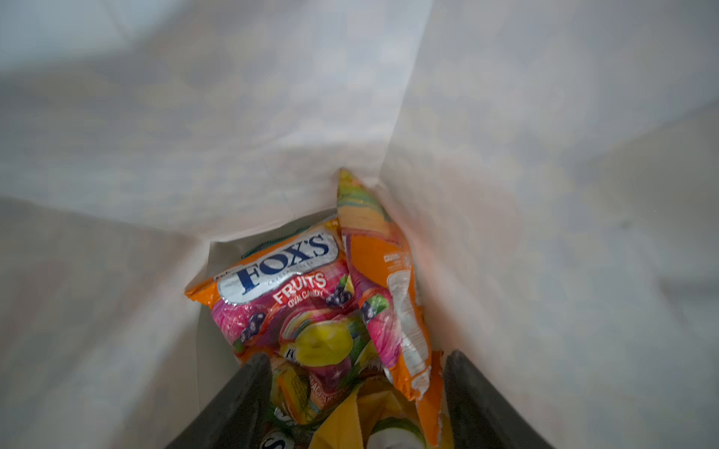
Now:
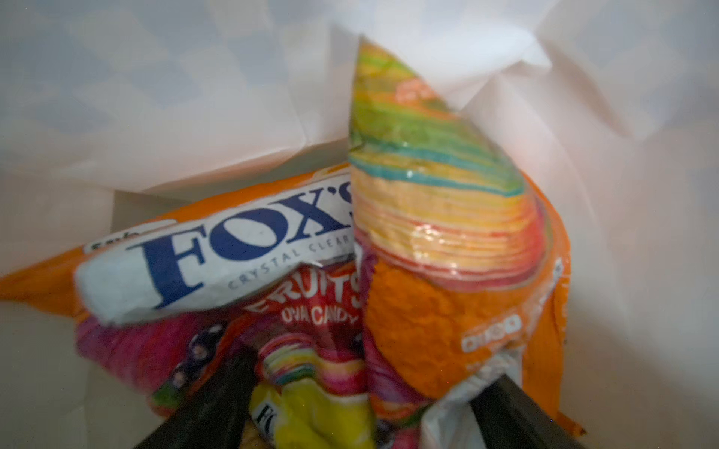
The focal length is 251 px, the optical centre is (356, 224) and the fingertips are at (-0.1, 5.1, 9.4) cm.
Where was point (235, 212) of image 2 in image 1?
[267, 256]
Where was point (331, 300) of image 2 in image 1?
[309, 287]
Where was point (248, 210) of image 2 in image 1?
[272, 255]
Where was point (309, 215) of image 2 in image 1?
[296, 254]
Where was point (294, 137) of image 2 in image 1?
[287, 215]
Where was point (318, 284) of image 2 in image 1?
[302, 282]
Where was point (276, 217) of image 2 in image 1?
[283, 257]
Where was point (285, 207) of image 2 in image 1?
[286, 252]
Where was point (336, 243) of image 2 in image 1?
[307, 264]
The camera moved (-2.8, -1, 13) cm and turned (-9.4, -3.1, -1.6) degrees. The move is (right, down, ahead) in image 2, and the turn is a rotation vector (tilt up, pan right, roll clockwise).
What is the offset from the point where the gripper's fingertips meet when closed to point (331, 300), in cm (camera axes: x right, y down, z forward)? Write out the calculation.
Same point in image 1: (309, 287)
Lens distortion: small, but non-square pixels can throw off triangulation
Estimated depth ~ 7.7 cm
Right of the camera = (x - centre x) * depth / focal length = (331 - 356) * 7.7 / 251 = -0.8 cm
Down from the camera = (y - centre y) * depth / focal length = (300 - 224) * 7.7 / 251 = 2.3 cm
From the fingertips = (right, down, depth) - fingertips = (-0.8, 2.3, 7.7) - (-0.1, 5.1, 9.4) = (-0.7, -2.8, -1.7) cm
Between the fingers? no
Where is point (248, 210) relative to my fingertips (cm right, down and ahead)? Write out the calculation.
Same point in image 1: (272, 255)
Lens distortion: small, but non-square pixels can throw off triangulation
Estimated depth ~ 7.5 cm
Right of the camera = (x - centre x) * depth / focal length = (248 - 356) * 7.5 / 251 = -3.2 cm
Down from the camera = (y - centre y) * depth / focal length = (210 - 224) * 7.5 / 251 = -0.4 cm
From the fingertips = (right, down, depth) - fingertips = (-3.2, -0.4, 7.5) - (-0.1, 5.1, 9.4) = (-3.1, -5.5, -1.9) cm
Between the fingers? no
